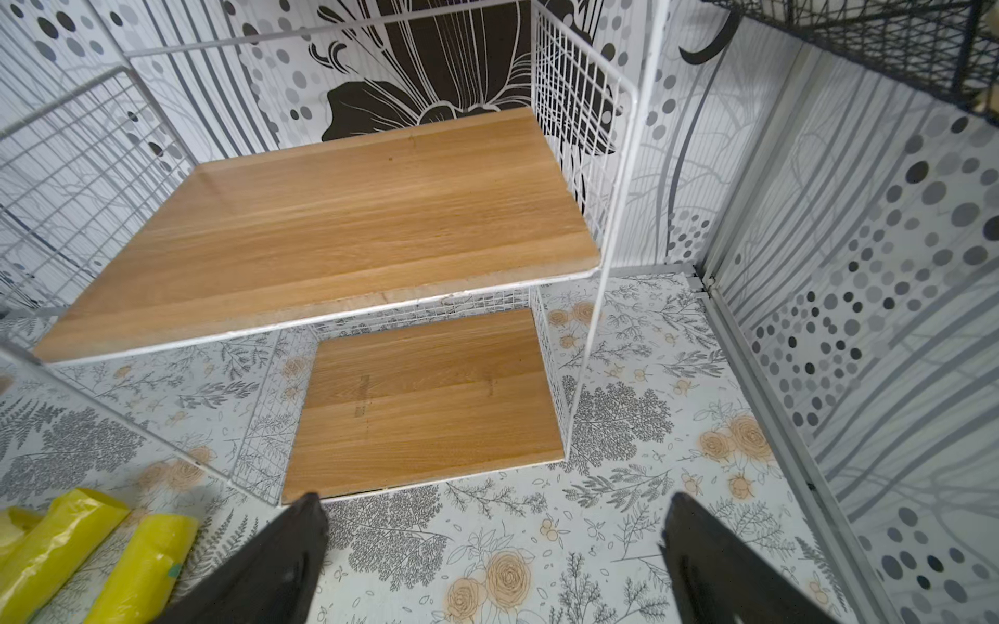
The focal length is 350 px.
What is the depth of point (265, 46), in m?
0.355
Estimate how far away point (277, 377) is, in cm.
45.7
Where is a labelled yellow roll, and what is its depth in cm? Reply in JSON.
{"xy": [137, 590], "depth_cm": 28.7}
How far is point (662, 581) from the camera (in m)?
0.295
